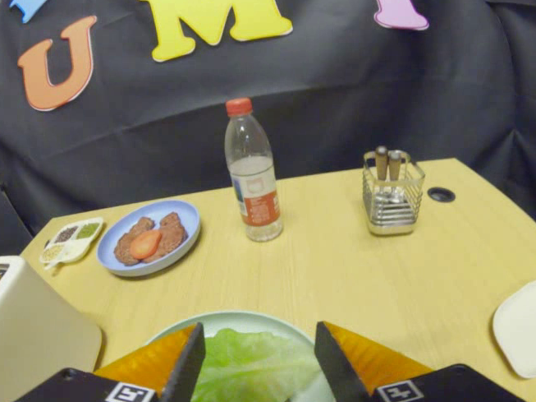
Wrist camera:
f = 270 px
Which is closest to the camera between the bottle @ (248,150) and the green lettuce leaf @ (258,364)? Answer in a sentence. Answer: Of the green lettuce leaf @ (258,364) and the bottle @ (248,150), the one nearer the lens is the green lettuce leaf.
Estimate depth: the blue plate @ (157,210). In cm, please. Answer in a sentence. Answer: Measured from the camera, the blue plate @ (157,210) is 55.0 cm away.
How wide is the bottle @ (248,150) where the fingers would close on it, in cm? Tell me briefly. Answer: The real width of the bottle @ (248,150) is roughly 6.1 cm.
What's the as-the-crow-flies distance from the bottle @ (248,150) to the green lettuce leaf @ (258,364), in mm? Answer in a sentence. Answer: From the bottle @ (248,150) to the green lettuce leaf @ (258,364) it is 291 mm.
